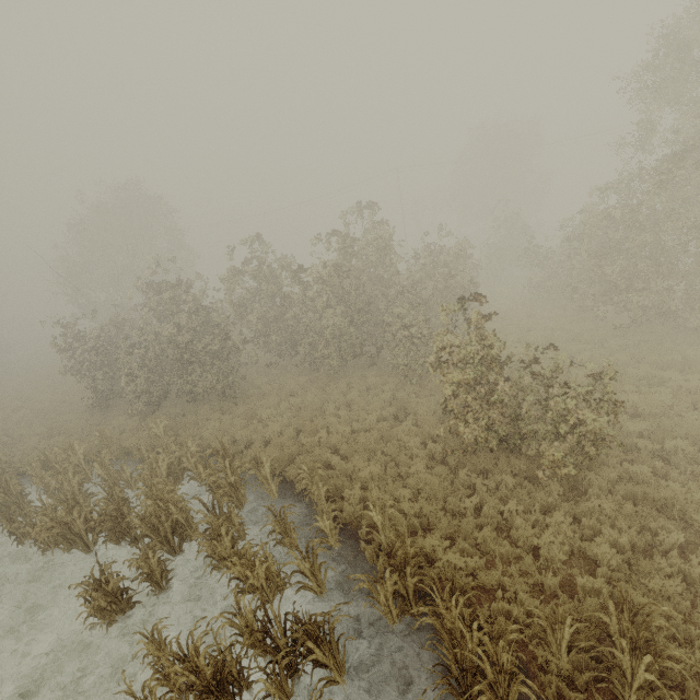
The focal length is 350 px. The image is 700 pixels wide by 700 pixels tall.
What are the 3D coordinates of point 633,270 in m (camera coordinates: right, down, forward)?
(11.13, -3.11, 13.72)

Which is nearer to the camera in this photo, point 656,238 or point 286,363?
point 656,238

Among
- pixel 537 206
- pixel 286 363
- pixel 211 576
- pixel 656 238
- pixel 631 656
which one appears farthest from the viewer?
pixel 537 206

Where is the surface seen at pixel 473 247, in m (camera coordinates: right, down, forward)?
(6.66, -5.53, 18.94)

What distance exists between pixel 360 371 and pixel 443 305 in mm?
8545

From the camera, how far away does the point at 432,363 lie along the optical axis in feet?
32.4

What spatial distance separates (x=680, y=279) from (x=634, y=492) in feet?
33.4

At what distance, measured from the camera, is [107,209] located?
1247 inches

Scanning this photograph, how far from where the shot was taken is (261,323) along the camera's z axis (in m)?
18.2

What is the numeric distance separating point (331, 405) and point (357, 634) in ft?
27.0

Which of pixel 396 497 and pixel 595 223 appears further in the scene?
pixel 595 223

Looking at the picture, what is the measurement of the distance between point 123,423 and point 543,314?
22047mm

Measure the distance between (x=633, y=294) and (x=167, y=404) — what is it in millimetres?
21050

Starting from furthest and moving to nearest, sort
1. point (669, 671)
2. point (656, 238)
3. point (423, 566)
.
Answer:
point (656, 238) > point (423, 566) > point (669, 671)

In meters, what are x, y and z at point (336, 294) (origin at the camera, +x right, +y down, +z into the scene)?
(-0.61, -2.47, 15.67)

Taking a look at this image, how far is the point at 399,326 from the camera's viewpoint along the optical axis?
1381 cm

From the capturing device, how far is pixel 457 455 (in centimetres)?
950

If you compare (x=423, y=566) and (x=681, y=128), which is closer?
(x=423, y=566)

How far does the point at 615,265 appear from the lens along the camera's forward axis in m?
14.5

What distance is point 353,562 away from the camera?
25.7 ft

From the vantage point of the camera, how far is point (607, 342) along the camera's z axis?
590 inches

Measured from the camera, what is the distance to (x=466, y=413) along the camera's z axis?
927 centimetres

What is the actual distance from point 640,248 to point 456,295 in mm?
7801
